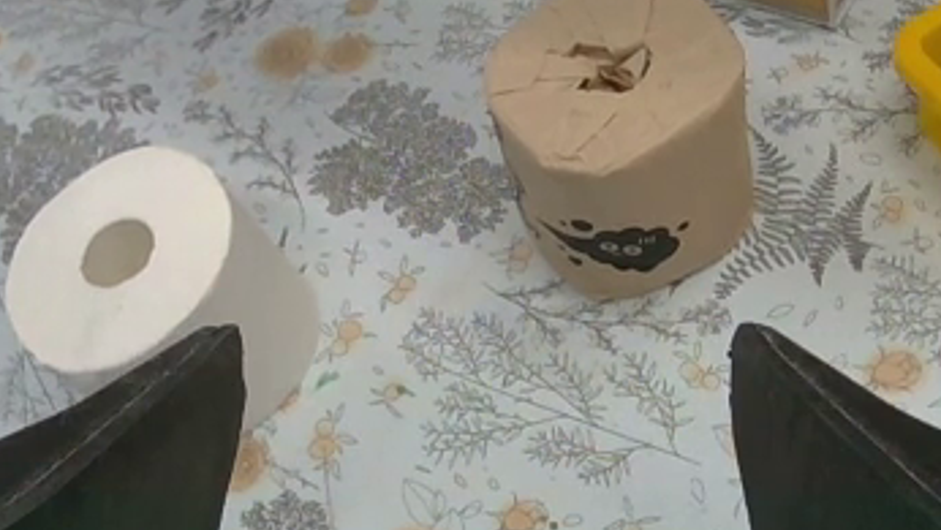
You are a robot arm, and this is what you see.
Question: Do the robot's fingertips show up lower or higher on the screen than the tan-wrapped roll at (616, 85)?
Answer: Lower

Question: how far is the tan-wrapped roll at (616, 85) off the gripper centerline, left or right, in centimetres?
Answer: Right by 5.1 centimeters

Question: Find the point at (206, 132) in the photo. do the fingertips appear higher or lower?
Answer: Lower

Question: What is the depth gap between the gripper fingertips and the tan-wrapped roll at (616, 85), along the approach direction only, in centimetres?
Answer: Approximately 24.7 centimeters

